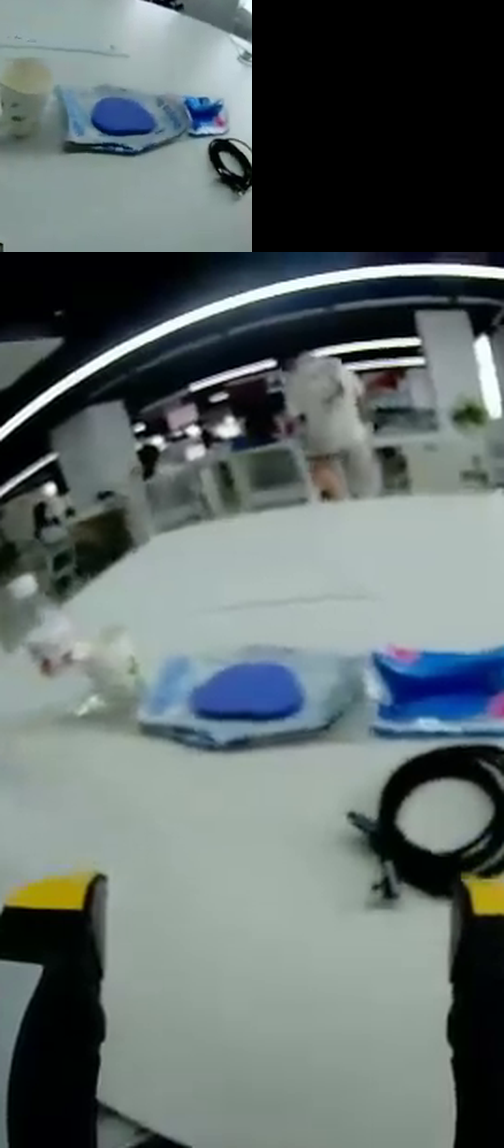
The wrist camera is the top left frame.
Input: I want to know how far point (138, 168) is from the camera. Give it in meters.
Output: Point (138, 168) sits about 0.333 meters away.
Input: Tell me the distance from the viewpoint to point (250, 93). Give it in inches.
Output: Close to 29.1 inches.
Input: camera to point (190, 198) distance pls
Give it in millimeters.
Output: Roughly 329 millimeters.
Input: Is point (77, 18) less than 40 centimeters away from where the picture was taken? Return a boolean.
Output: False
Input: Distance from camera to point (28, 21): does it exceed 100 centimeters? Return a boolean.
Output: False
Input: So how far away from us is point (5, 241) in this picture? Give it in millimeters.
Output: 200 millimeters or so.
